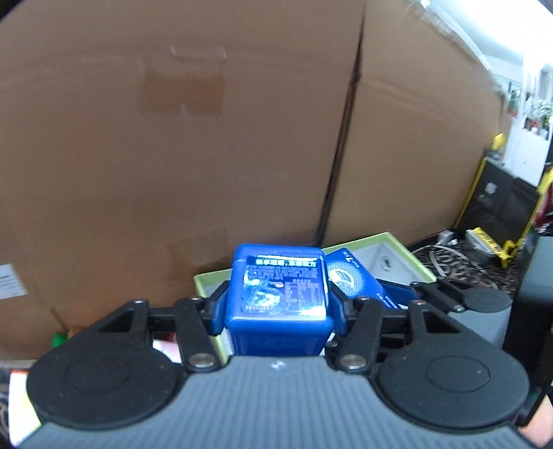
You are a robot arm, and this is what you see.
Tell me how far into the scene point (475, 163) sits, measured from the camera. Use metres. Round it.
Estimated at 0.51 metres.

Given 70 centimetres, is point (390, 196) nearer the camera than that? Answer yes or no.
Yes

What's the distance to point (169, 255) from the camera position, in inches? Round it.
Roughly 11 inches.

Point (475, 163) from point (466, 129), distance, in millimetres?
Estimated: 145 millimetres.

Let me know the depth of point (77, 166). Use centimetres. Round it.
Roughly 17 centimetres from the viewpoint.

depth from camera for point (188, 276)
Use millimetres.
Its depth is about 293 millimetres.

